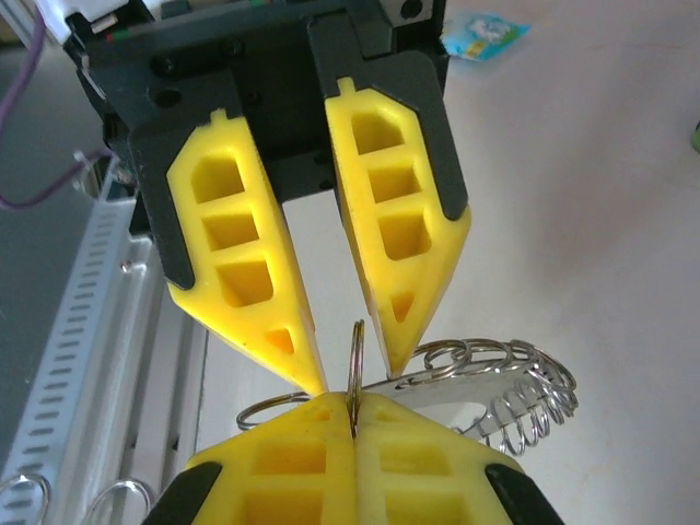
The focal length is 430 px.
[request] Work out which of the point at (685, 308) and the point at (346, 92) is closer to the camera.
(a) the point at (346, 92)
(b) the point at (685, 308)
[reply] a
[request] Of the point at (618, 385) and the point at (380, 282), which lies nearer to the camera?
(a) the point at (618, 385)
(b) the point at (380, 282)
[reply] b
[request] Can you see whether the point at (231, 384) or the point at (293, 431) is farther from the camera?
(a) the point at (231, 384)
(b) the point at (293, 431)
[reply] a
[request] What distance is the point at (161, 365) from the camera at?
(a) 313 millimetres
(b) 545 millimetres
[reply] a
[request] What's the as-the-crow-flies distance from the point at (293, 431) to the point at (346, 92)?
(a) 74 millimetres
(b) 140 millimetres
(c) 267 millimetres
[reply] a
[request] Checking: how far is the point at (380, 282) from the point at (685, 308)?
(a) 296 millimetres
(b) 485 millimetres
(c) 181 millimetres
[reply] a
